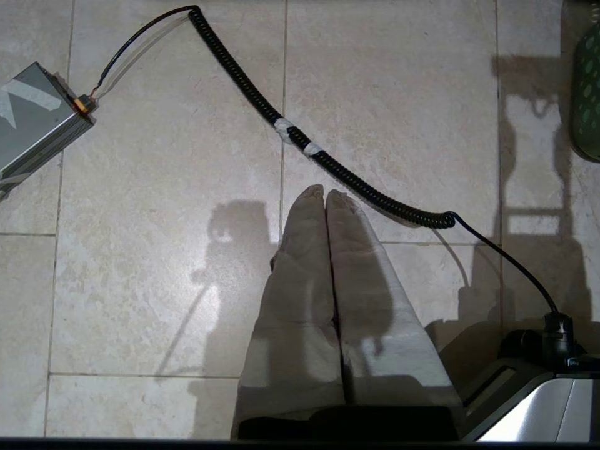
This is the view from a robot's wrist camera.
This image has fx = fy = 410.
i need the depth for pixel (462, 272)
Estimated at 611 mm.
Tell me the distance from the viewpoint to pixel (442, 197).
I'd estimate 620 mm.
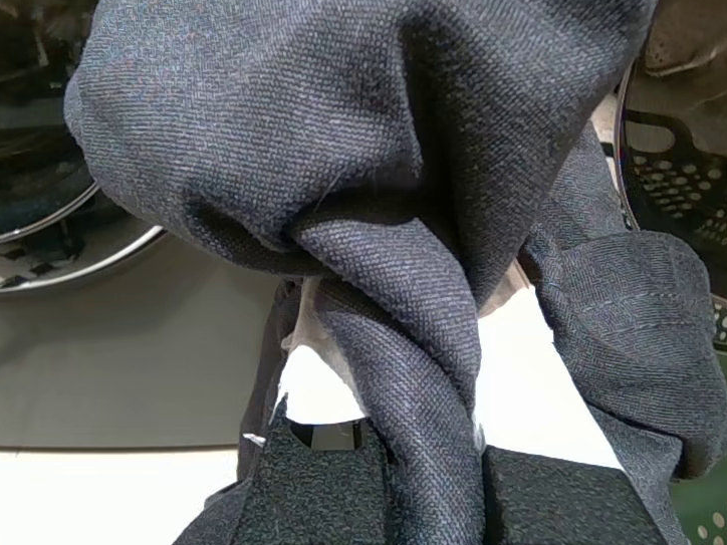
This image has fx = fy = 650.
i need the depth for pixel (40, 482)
Estimated at 743 mm.
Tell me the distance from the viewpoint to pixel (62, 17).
I'd estimate 405 mm.
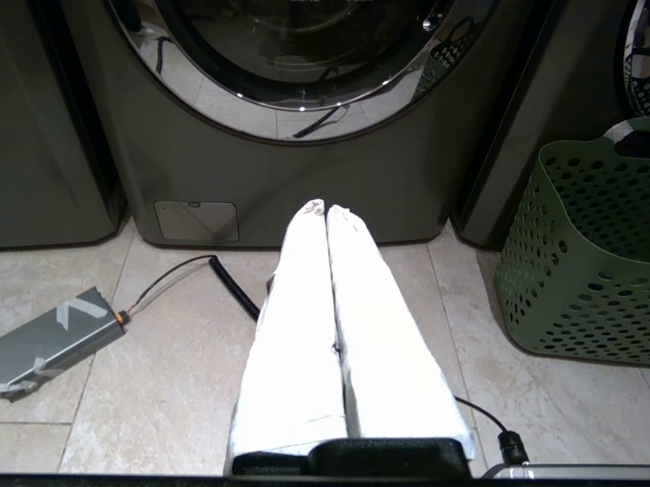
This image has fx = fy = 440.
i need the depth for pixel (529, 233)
Estimated at 764 mm.
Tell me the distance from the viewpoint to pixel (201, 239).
I'd estimate 908 mm.
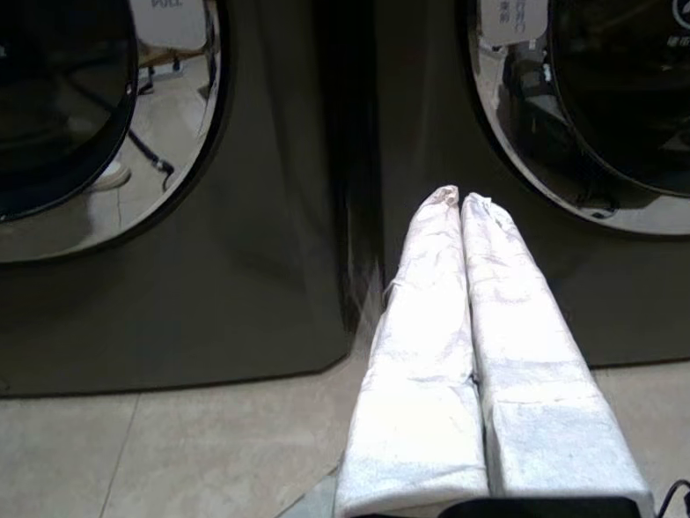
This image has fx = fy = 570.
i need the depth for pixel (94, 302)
Estimated at 699 mm.
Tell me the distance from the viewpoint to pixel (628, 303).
I'd estimate 698 mm.
